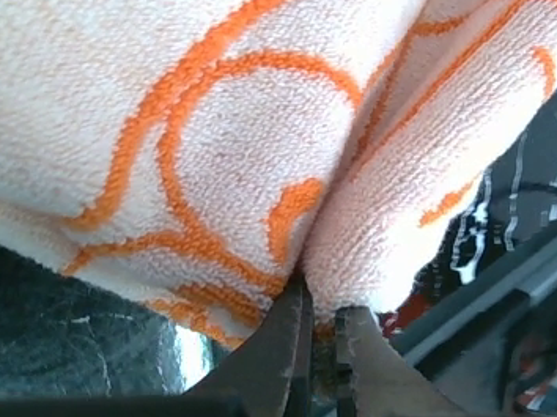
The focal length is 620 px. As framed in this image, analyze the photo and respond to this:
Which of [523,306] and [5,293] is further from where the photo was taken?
[523,306]

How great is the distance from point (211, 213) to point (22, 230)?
38 mm

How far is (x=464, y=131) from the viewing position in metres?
0.143

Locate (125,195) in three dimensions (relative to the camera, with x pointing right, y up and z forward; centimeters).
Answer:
(-3.1, 0.3, 13.0)

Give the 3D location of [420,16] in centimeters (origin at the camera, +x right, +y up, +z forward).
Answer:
(3.9, 5.2, 16.6)

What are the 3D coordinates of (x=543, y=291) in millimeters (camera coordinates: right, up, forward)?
(155, -49, 345)

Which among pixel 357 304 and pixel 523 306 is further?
pixel 523 306

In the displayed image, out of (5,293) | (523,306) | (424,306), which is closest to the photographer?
(5,293)

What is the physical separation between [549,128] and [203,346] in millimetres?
204

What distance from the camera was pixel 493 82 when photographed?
0.146 m

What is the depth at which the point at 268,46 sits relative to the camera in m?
0.140

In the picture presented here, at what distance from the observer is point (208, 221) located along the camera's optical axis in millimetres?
136

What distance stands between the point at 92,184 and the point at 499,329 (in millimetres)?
255

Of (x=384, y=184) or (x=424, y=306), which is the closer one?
(x=384, y=184)

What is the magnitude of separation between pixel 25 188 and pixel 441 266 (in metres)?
0.180

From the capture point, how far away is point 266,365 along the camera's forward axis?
0.094m

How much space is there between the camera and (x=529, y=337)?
333mm

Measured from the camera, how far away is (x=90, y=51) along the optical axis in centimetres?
12.1

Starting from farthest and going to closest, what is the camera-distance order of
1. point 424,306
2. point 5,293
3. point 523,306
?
1. point 523,306
2. point 424,306
3. point 5,293

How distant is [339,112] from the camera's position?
0.144 meters

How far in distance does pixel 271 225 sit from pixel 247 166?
1.4 cm

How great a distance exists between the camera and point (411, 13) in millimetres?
159
